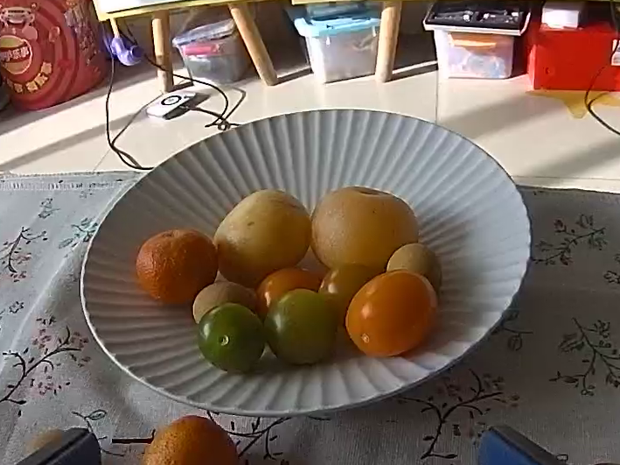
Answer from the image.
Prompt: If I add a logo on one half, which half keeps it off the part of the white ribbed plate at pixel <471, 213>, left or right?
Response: left

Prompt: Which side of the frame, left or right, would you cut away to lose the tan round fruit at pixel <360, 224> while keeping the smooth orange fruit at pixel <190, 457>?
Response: right

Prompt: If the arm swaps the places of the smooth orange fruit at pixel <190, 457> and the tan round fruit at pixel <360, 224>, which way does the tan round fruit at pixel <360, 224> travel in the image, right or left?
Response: left

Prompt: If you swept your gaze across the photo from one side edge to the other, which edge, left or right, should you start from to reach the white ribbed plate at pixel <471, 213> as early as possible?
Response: right

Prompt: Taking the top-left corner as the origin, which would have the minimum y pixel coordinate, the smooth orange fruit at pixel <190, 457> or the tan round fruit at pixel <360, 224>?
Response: the tan round fruit

